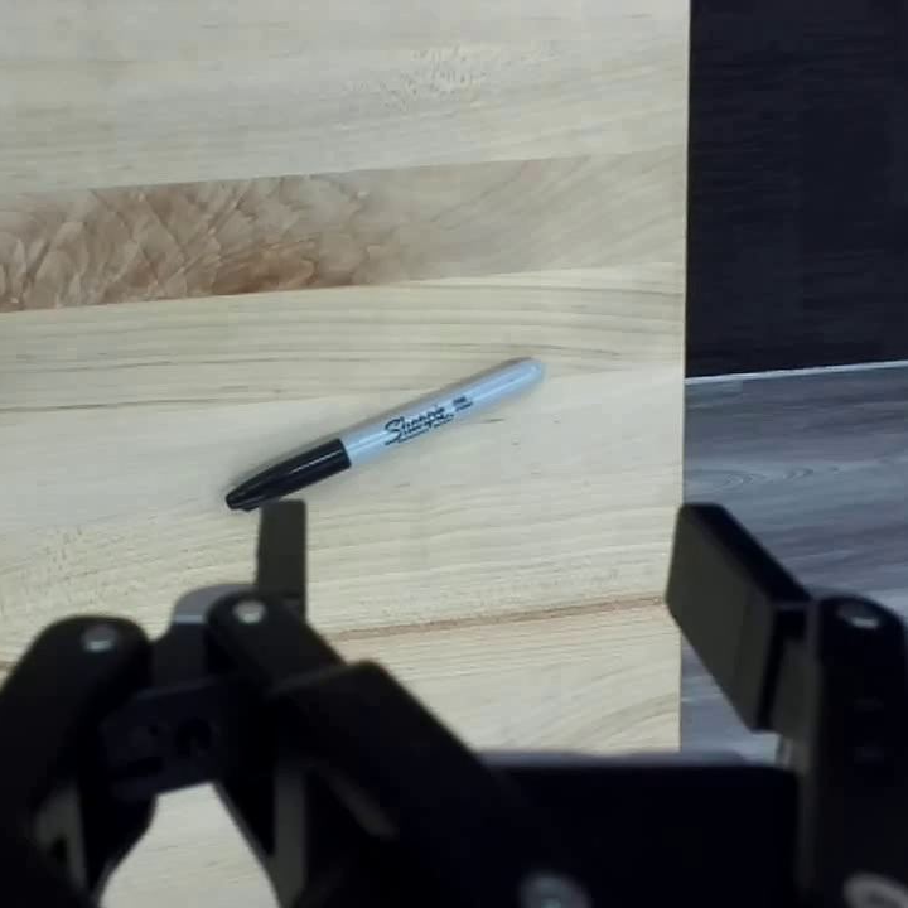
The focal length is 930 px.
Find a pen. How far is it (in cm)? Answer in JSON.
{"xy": [501, 382], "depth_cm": 37.0}
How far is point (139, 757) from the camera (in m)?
0.11
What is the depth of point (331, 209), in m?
0.35
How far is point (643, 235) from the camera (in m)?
0.37
